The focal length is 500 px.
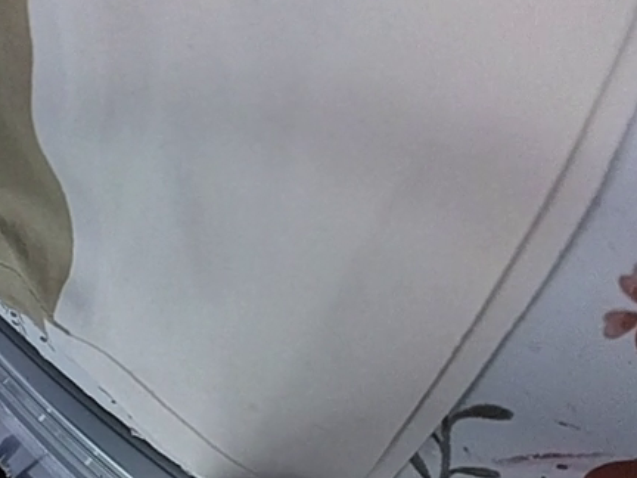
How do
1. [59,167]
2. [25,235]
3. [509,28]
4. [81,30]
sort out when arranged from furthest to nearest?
[25,235] > [59,167] > [81,30] > [509,28]

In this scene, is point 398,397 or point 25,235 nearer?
point 398,397

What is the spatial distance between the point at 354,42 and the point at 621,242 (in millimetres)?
33

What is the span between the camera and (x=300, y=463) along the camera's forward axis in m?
0.089

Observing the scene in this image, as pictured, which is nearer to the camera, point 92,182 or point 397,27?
point 397,27

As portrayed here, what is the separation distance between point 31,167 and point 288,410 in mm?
72

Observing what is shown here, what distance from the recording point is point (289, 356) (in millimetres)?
75

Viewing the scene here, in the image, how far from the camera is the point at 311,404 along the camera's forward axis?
7.8 centimetres

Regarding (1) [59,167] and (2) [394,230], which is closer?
(2) [394,230]

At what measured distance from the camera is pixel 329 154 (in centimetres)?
5.6

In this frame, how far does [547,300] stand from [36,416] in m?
0.261

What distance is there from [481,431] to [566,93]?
4.6cm

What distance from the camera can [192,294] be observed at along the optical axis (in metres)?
0.081

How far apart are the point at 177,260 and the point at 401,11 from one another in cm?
5.3

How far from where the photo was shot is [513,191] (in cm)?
4.7

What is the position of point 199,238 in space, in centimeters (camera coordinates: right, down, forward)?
(-1.8, 0.0, 7.4)

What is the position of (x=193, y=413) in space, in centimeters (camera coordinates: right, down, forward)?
(-2.7, 3.8, 10.2)

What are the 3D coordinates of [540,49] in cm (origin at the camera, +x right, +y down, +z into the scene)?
(2.0, -1.7, 4.0)

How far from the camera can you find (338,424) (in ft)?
0.253

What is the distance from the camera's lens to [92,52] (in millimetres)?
67

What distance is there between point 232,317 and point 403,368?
0.095 feet

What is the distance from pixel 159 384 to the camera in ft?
0.341

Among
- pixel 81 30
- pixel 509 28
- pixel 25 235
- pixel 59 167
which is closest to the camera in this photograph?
pixel 509 28
